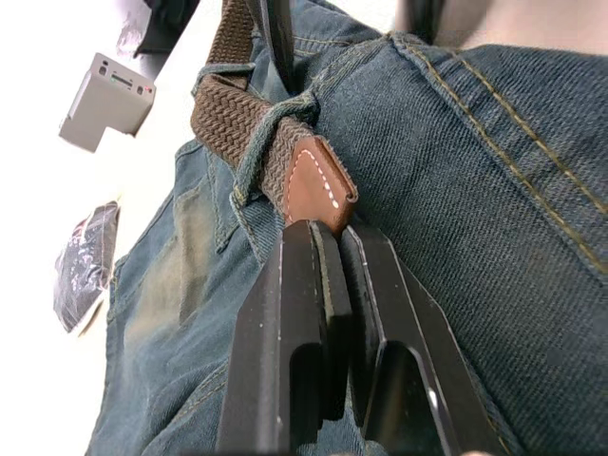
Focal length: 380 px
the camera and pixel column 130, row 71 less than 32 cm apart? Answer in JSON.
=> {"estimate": false}
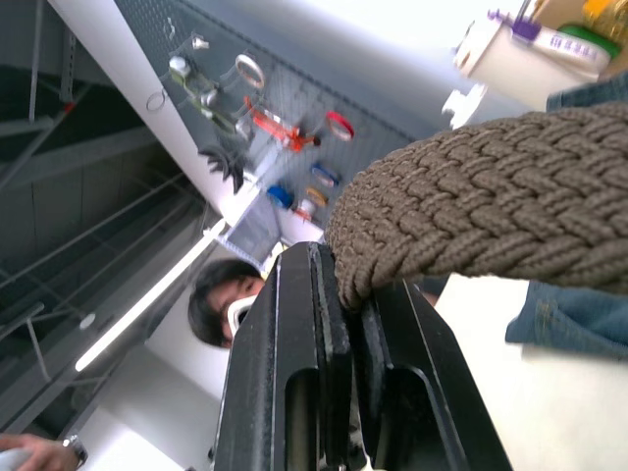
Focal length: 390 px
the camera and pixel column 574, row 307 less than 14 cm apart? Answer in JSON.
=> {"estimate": false}
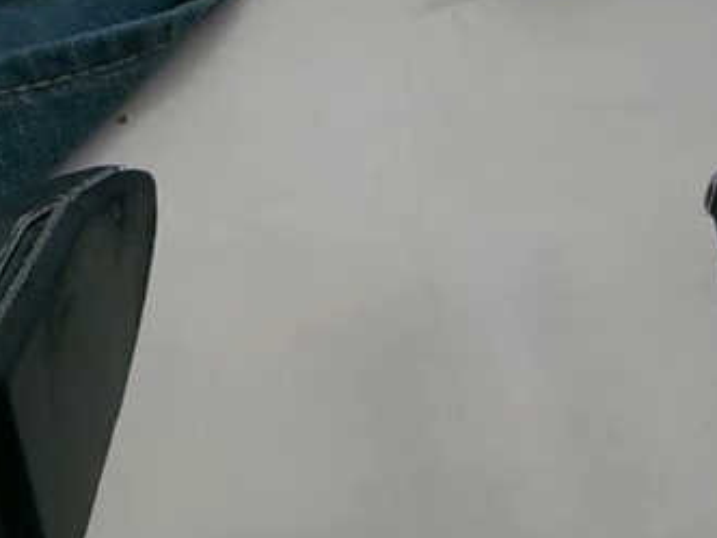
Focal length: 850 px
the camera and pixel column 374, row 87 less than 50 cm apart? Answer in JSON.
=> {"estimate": true}
